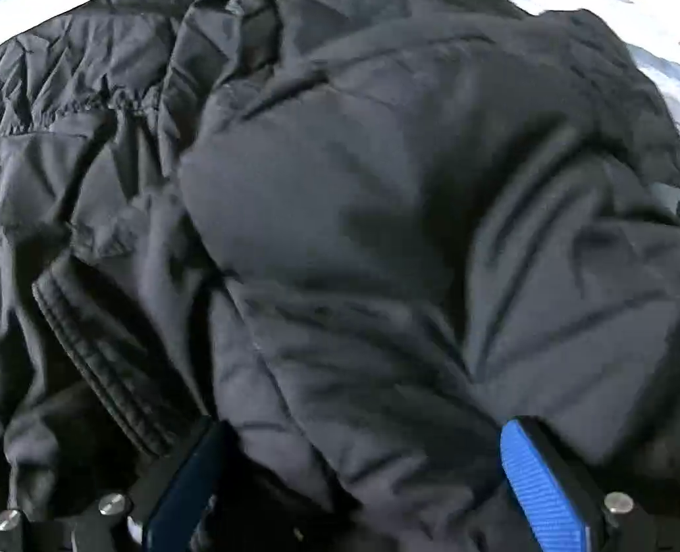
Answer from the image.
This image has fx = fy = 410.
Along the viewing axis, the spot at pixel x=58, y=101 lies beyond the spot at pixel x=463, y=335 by 65mm.
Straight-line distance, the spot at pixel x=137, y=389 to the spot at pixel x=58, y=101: 184mm.
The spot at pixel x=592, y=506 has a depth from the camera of 60mm.
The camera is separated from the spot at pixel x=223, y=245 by 111mm.
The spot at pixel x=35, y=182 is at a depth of 139mm.
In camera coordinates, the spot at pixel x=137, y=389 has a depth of 99mm.
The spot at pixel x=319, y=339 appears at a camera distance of 103mm.
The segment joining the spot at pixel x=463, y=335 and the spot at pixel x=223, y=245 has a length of 72mm.
